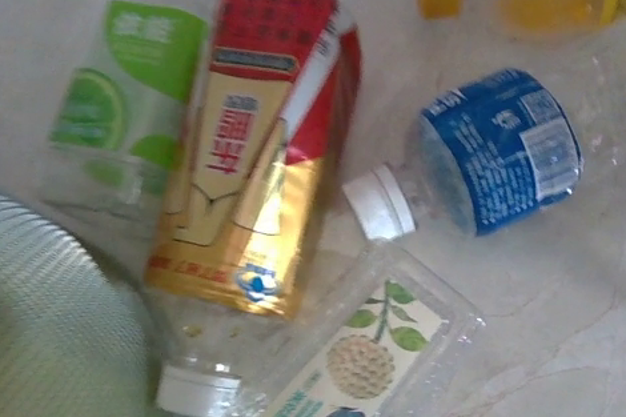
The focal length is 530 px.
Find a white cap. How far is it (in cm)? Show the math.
Pixel: (377, 199)
Endpoints: (364, 175), (396, 238)
Span in the image = √((396 − 364)² + (238 − 175)²) = 71 px
Real span ≈ 3.0 cm
Depth = focal length × real span ÷ span in the image = 530 × 3.0 ÷ 71 = 22.4 cm
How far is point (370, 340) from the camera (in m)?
0.188
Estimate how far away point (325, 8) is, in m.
0.214
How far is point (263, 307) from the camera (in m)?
0.200
